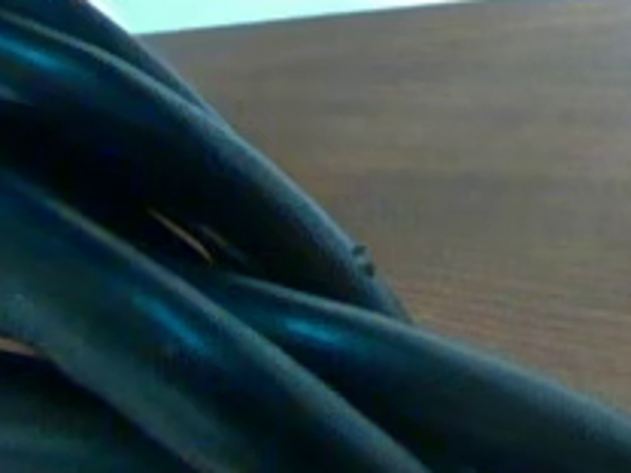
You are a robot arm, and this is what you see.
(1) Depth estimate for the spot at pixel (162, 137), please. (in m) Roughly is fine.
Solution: 0.07 m
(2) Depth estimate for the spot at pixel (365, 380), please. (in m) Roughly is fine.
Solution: 0.07 m
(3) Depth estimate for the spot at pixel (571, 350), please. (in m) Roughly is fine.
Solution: 0.47 m
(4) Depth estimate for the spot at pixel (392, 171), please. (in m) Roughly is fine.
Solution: 0.65 m
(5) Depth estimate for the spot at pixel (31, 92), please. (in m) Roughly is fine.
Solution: 0.07 m
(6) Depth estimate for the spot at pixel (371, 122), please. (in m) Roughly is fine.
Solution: 0.70 m
